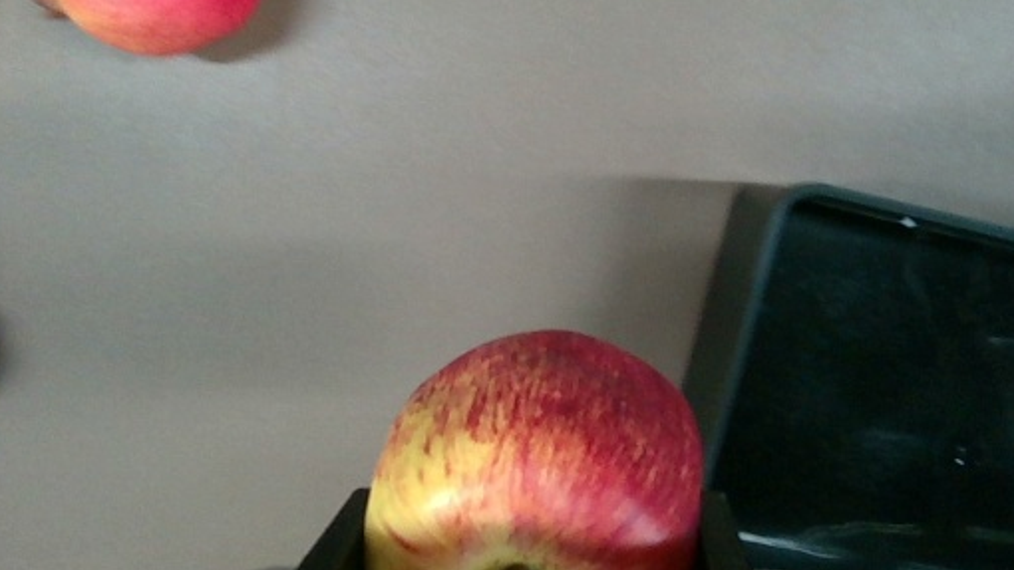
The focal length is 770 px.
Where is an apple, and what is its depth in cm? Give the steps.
Position in the image: (535, 501)
Edge pixels: (366, 529), (696, 529)
Size in the image = 696 - 366 = 330 px
Actual size ≈ 5.8 cm
Distance = focal length * actual size / size in the image = 770 * 5.8 / 330 = 13.5 cm
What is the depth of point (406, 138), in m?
0.360
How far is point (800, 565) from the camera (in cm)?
40.4
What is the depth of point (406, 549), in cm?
12.9
